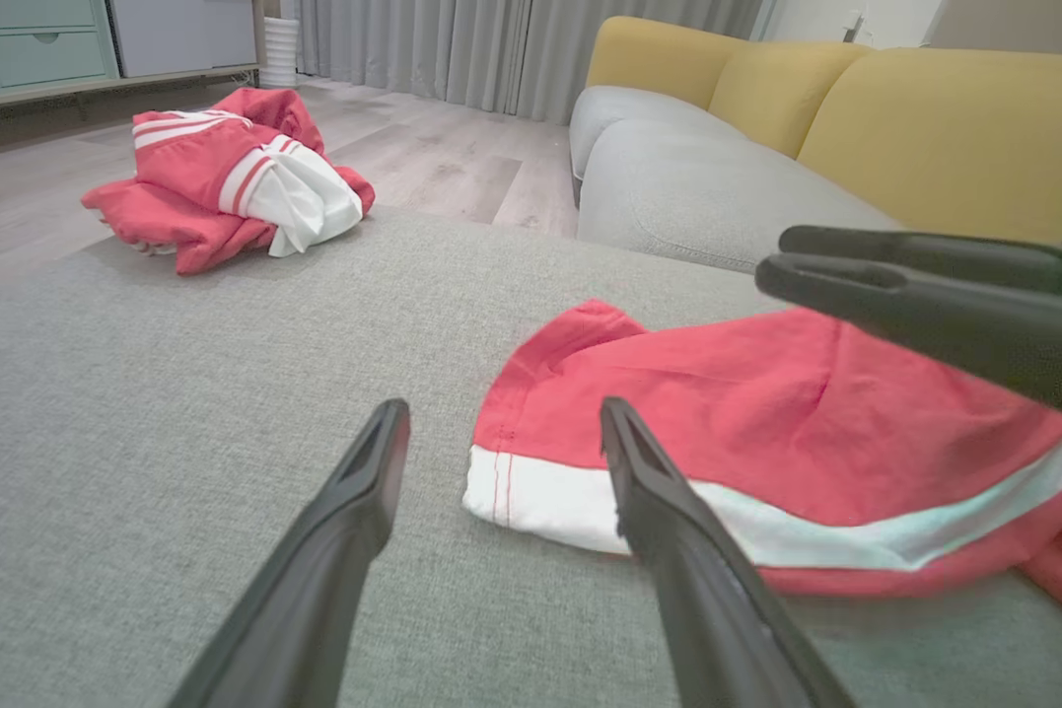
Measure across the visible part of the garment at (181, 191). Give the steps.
Actual size ~ 14.8 cm
Opposite edges: (96, 213), (324, 157)
Apparent size = sqrt((324 - 96)**2 + (213 - 157)**2) = 235 px
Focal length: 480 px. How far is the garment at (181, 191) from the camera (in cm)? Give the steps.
Distance from the camera = focal length * actual size / apparent size = 480 * 14.8 / 235 = 30.2 cm
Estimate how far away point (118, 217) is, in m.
0.28
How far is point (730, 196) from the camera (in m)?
0.71
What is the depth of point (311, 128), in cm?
36.6
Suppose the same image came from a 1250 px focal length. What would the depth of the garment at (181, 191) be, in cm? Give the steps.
Distance from the camera = focal length * actual size / apparent size = 1250 * 14.8 / 235 = 78.7 cm
